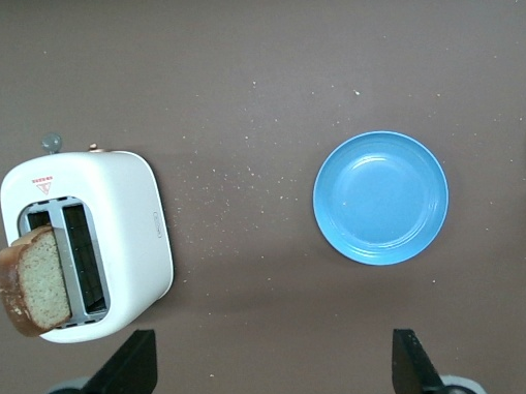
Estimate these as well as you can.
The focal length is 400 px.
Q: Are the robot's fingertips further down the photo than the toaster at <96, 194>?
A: Yes.
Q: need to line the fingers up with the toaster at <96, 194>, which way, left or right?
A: Left.
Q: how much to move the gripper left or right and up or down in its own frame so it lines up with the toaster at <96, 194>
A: Left by 22.3cm, then up by 2.7cm.
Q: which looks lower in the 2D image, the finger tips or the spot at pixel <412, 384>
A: The spot at pixel <412, 384>.
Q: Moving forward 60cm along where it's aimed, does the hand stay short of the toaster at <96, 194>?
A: No.
